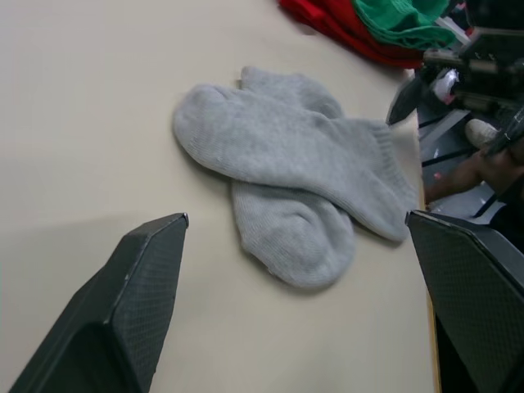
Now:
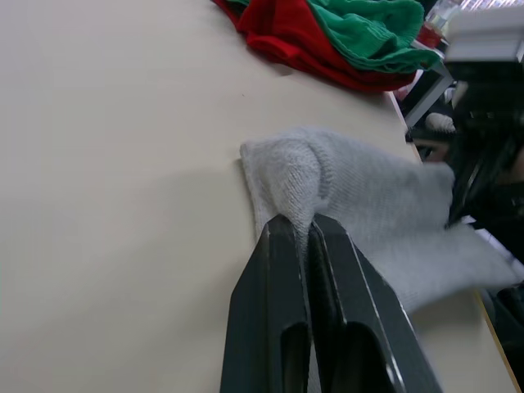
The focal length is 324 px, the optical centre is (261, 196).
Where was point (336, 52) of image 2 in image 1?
[359, 21]
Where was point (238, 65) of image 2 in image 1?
[266, 19]
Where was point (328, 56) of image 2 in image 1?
[351, 24]
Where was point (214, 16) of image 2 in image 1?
out of view
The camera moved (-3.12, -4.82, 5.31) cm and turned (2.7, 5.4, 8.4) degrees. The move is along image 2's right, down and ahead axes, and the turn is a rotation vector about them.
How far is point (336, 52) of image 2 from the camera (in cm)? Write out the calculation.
Same point in image 1: (359, 21)
Lens distortion: small
Corrected for the turn = (359, 21) rotated by (-2.7, -5.4, -8.4) degrees = (301, 34)
Shift in x = 301 - 336 = -35 px
Pixels from centre = 301 - 261 = 40 px
Depth = (focal length * move right - pixels from centre * move ahead) / shift = (324 * (-3.12) - 40 * 5.31) / (-35) = (-1010.88 - 212.4) / (-35) = -1223.28 / (-35) = 35.0 cm
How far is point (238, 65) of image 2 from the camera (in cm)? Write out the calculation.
Same point in image 1: (266, 19)
Lens distortion: small
Corrected for the turn = (266, 19) rotated by (-2.7, -5.4, -8.4) degrees = (211, 41)
Shift in x = 211 - 238 = -27 px
Pixels from centre = 211 - 261 = -50 px
Depth = (focal length * move right - pixels from centre * move ahead) / shift = (324 * (-3.12) - (-50) * 5.31) / (-27) = (-1010.88 - (-265.5)) / (-27) = -745.38 / (-27) = 27.6 cm
